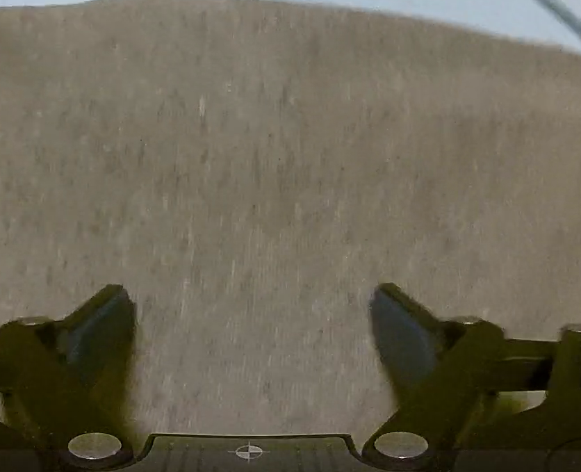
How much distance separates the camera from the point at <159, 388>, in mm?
156

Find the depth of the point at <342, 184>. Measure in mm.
192

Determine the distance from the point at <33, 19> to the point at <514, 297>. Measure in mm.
230

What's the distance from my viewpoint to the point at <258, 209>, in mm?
185

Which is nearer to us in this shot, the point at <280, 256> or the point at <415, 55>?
point at <280, 256>

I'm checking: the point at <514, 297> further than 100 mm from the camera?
Yes

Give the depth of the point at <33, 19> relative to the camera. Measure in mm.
193

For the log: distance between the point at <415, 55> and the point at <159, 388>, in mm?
169

